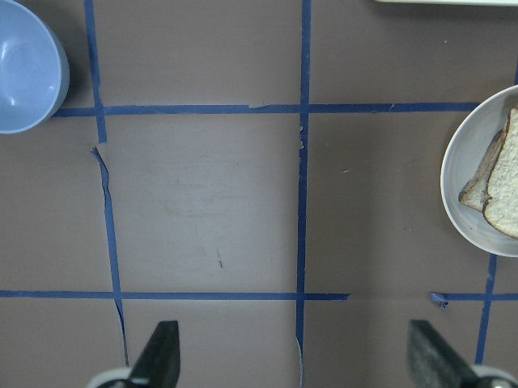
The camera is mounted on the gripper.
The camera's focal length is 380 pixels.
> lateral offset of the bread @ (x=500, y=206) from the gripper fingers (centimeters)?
Right by 26.2 cm.
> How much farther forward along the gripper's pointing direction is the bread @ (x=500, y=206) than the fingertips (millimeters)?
278 mm.
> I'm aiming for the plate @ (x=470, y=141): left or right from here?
Right.
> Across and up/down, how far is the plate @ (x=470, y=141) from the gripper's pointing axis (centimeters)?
Right by 23.0 cm / up by 8.8 cm.
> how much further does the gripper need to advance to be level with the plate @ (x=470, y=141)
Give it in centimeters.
29.1 cm.
